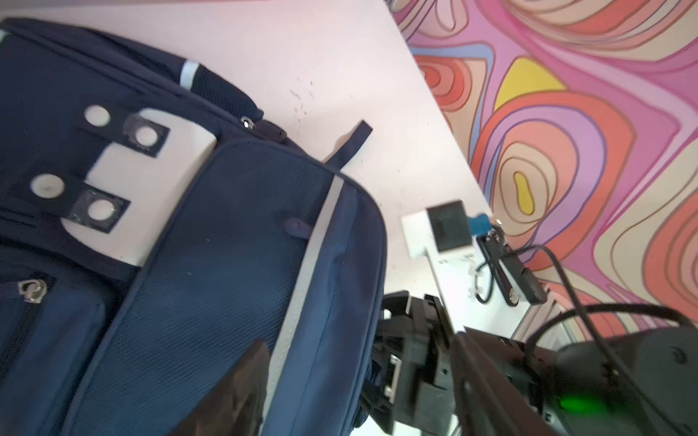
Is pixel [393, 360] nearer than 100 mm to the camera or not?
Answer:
No
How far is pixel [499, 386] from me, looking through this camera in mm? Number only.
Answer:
68
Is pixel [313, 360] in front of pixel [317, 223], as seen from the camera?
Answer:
Yes
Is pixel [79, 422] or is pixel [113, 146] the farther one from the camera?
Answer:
pixel [113, 146]
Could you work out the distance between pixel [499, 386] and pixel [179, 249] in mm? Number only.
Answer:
194
